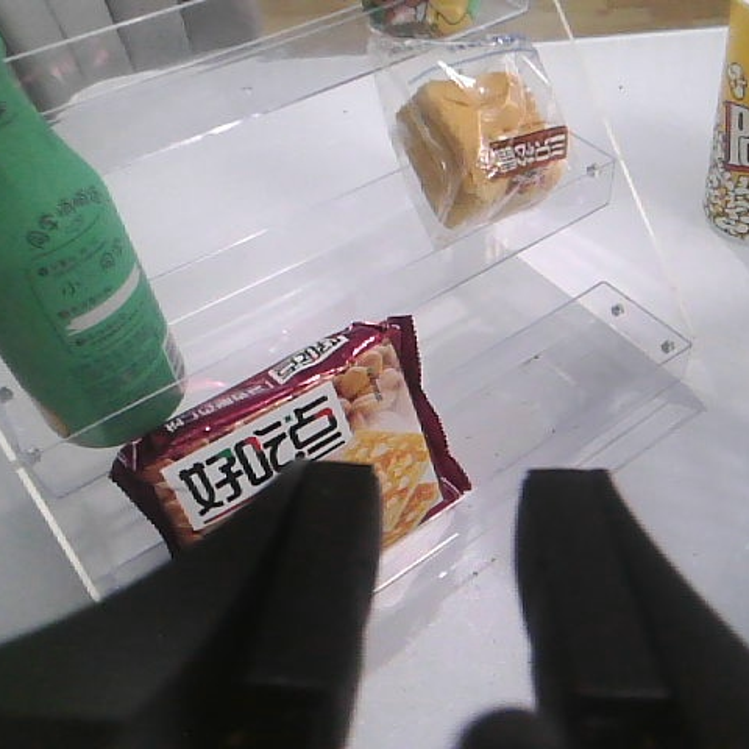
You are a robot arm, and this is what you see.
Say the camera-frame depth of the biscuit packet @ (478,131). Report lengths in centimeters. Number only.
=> 39.4
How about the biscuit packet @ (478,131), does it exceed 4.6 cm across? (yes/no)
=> Yes.
